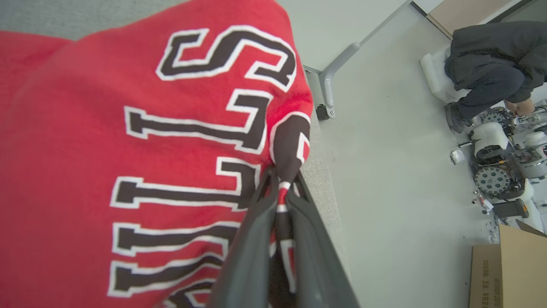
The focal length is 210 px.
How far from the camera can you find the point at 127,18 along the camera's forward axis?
0.574 feet

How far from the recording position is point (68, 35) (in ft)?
0.48

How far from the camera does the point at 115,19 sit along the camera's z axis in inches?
6.67

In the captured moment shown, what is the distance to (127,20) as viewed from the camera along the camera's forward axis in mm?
174

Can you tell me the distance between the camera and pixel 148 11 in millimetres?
189

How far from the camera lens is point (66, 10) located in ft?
0.49

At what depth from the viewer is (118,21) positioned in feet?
0.56
